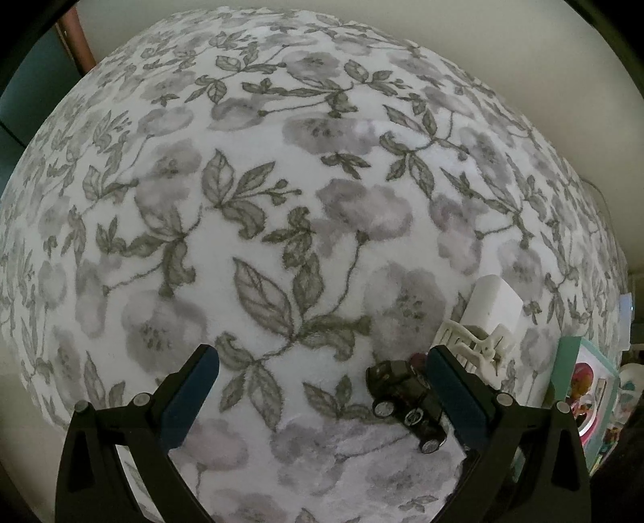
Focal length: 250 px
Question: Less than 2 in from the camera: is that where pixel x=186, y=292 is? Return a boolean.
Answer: false

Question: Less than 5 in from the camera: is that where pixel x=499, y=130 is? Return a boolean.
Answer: false

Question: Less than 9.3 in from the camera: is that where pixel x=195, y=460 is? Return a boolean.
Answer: true

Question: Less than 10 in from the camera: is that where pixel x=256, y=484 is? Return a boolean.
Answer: true

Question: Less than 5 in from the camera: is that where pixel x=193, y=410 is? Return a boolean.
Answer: true

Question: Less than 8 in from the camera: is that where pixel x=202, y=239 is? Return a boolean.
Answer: true

